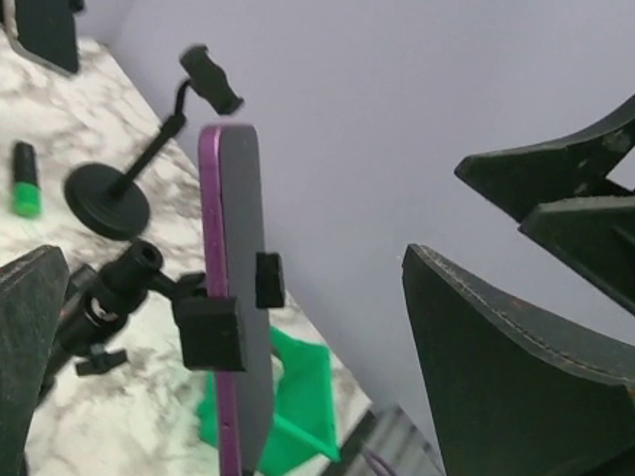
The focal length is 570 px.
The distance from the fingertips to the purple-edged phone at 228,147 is 0.076 metres.
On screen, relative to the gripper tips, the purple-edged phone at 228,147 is higher.
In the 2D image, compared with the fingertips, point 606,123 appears higher.
